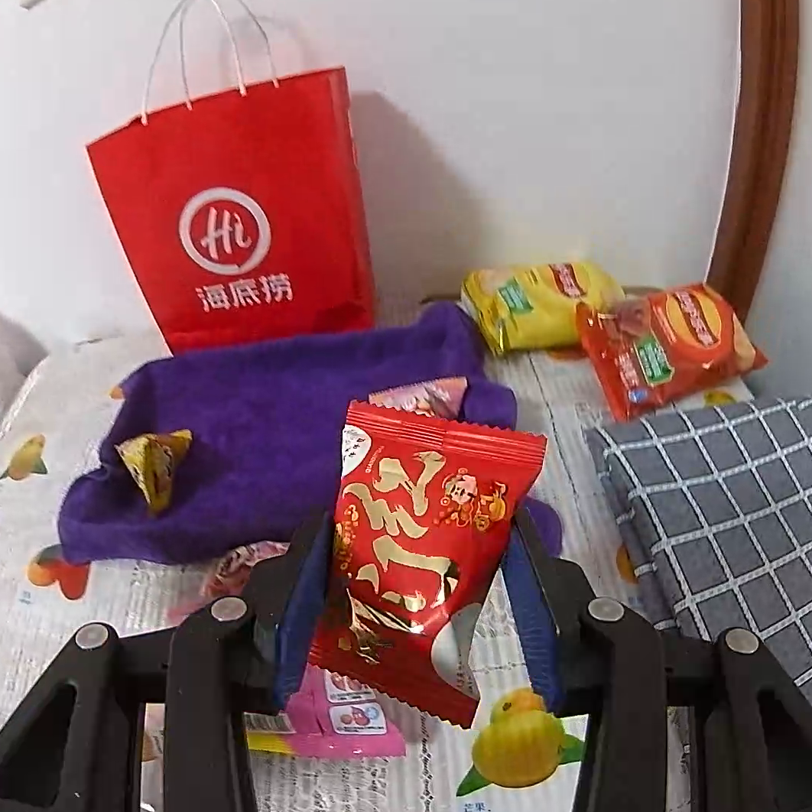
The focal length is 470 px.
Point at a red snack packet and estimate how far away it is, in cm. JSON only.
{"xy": [430, 492], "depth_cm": 10.8}
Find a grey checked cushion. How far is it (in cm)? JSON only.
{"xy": [753, 516], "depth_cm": 27.3}
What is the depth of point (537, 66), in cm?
38.2
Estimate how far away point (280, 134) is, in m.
0.312
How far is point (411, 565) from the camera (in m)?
0.103
